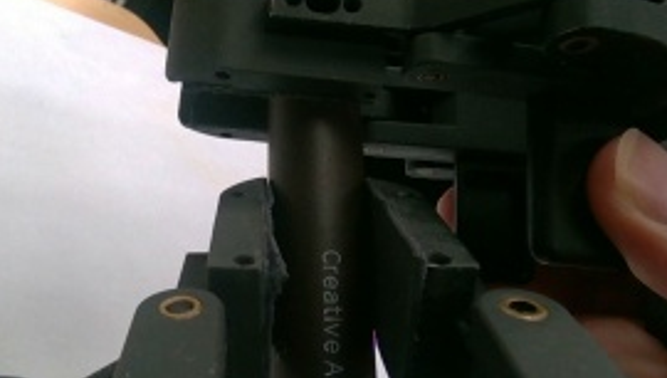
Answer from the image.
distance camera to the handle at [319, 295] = 8.9cm
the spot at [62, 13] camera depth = 35.3cm
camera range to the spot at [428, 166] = 14.9cm
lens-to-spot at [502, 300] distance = 7.5cm
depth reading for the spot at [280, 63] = 8.5cm
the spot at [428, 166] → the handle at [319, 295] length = 6.9cm
